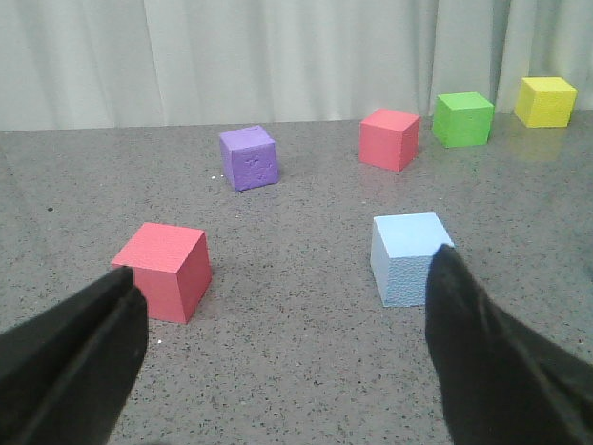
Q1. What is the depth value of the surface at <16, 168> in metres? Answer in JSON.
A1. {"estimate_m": 0.676}

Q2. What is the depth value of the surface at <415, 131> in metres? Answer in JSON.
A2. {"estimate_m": 0.626}

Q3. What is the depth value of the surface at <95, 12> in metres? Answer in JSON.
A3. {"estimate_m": 0.676}

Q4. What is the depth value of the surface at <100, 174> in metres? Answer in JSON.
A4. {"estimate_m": 0.650}

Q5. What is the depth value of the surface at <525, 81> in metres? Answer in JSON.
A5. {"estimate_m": 0.727}

